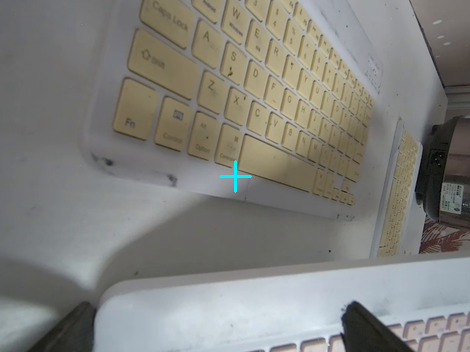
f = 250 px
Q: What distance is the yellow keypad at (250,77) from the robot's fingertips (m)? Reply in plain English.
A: About 0.10m.
